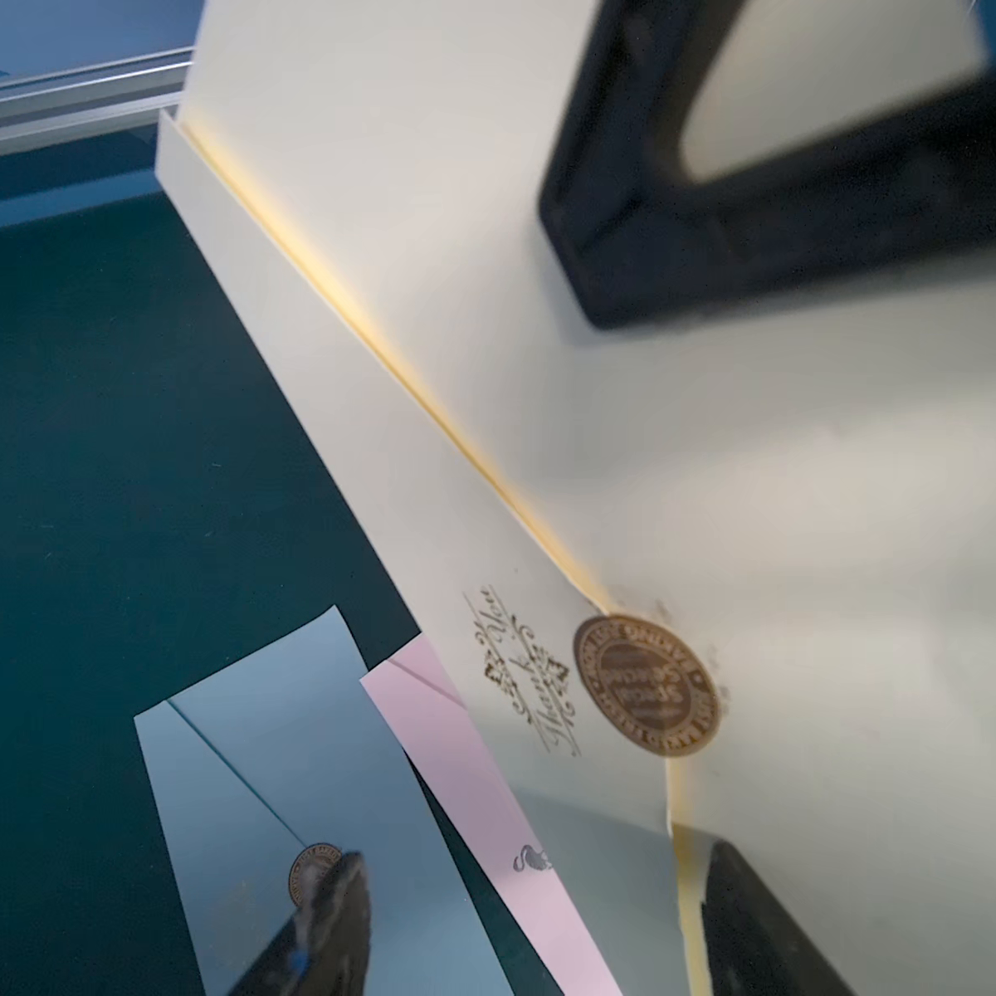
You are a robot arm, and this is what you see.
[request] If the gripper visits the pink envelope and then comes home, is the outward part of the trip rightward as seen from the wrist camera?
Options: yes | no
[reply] no
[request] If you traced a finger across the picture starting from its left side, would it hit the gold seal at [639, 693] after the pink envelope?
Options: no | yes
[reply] yes
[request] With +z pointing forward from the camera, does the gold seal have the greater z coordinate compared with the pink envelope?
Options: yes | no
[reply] no
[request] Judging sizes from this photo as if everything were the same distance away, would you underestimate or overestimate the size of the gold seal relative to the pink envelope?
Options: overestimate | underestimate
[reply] overestimate
